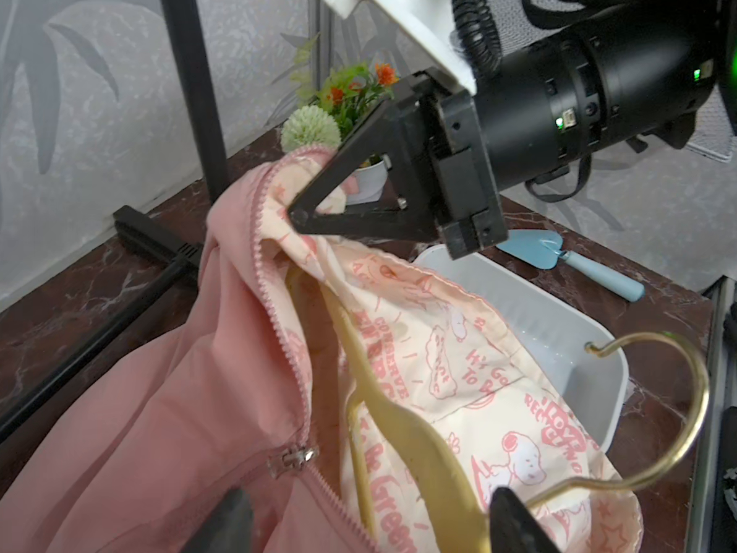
end effector tip to the white container @ x=554, y=331 distance (millimeters) = 446
